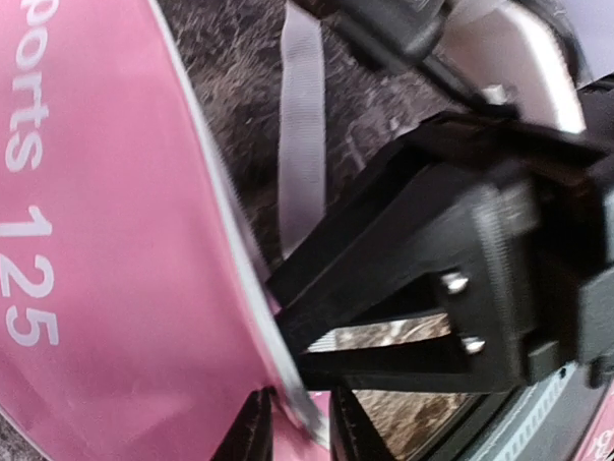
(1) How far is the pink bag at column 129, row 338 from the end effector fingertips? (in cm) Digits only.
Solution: 6.2
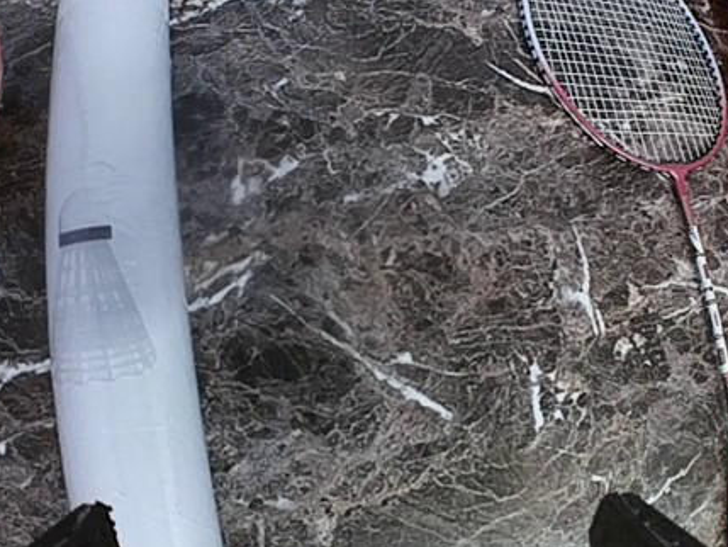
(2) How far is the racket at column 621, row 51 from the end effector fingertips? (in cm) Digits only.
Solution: 42.8
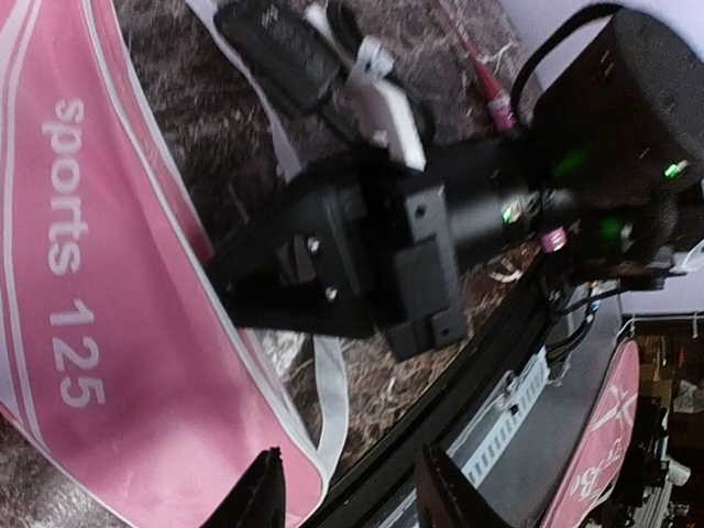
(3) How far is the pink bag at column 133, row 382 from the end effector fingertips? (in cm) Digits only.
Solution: 9.4
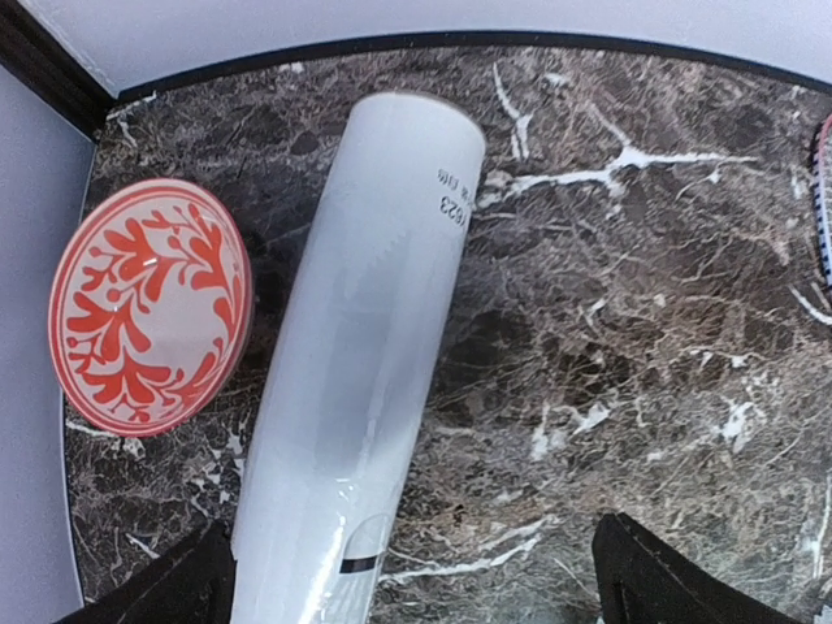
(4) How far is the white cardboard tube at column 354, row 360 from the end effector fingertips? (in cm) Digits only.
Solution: 7.3
